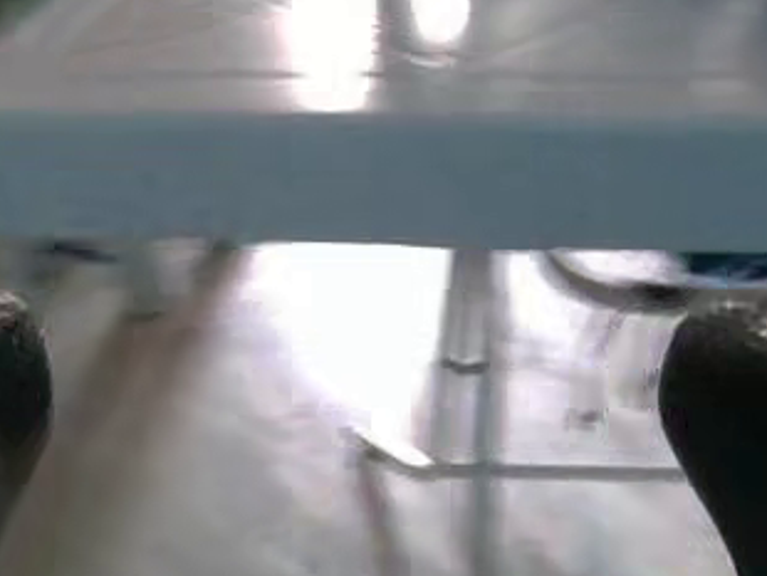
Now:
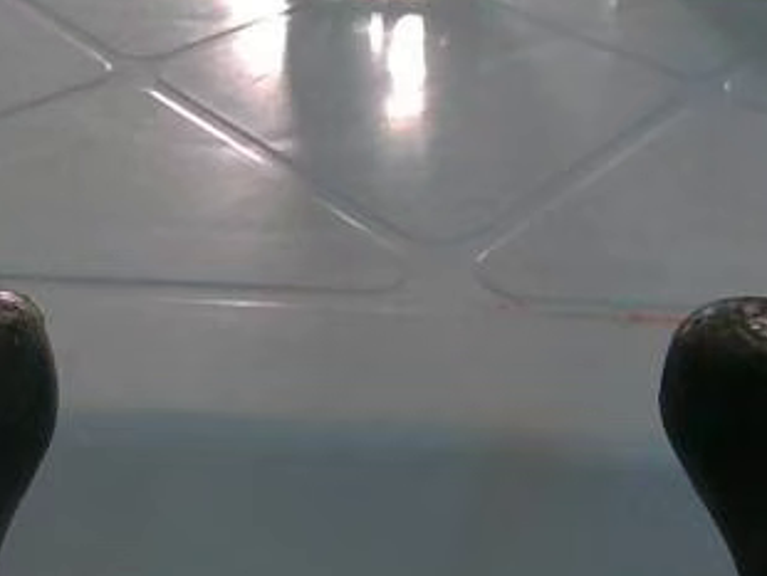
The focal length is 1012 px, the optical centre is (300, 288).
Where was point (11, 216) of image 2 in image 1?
[226, 57]
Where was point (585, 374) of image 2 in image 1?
[539, 96]
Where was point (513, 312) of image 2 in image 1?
[504, 78]
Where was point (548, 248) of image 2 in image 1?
[528, 57]
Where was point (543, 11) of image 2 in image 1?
out of view
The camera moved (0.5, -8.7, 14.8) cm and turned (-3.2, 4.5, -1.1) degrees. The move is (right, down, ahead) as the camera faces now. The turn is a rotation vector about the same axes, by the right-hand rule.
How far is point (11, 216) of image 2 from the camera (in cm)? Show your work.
In image 1: (226, 57)
Lens distortion: small
Without the rotation = (226, 57) rotated by (3.2, -4.5, 1.1) degrees = (149, -8)
Shift in y = -8 - 216 = -224 px
Pixels from centre = -8 - 288 = -296 px
Depth = (focal length × move down - pixels from centre × move ahead) / shift = (1012 × (-8.7) - (-296) × 14.8) / (-224) = (-8804.4 - (-4380.8)) / (-224) = -4423.6 / (-224) = 19.7 cm
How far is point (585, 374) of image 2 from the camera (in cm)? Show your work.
In image 1: (539, 96)
Lens distortion: small
Without the rotation = (539, 96) rotated by (3.2, -4.5, 1.1) degrees = (463, 44)
Shift in y = 44 - 374 = -330 px
Pixels from centre = 44 - 288 = -244 px
Depth = (focal length × move down - pixels from centre × move ahead) / shift = (1012 × (-8.7) - (-244) × 14.8) / (-330) = (-8804.4 - (-3611.2)) / (-330) = -5193.2 / (-330) = 15.7 cm
